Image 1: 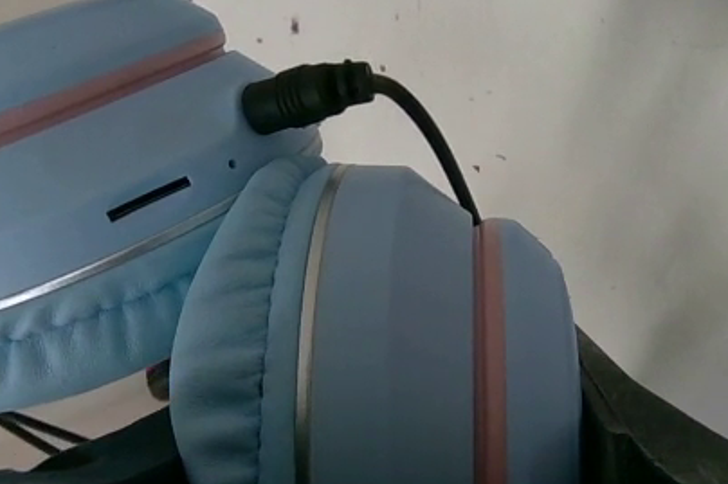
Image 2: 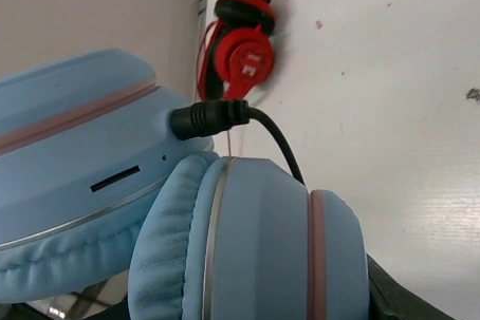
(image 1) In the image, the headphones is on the left.
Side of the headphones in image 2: left.
